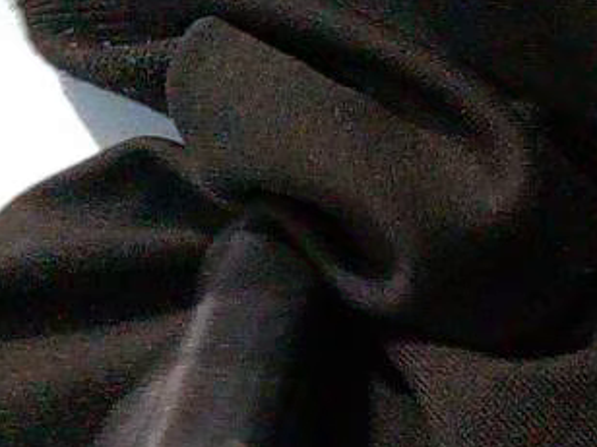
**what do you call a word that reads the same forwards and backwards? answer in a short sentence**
it's called a palindrome.

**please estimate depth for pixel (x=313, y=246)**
8.0 cm

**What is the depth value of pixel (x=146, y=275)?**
9.4 cm

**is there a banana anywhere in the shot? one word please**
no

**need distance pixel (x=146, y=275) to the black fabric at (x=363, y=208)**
3.0 cm

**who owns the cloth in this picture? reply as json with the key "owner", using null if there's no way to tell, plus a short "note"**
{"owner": null, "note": "can't tell who owns it from the photo"}

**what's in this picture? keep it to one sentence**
it's a close-up of dark, folded and wrinkled fabric, with a bright white area in the upper left corner.

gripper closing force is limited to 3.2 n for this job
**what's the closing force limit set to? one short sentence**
the closing force is limited to 3.2 n.

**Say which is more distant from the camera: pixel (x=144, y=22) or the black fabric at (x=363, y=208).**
pixel (x=144, y=22)

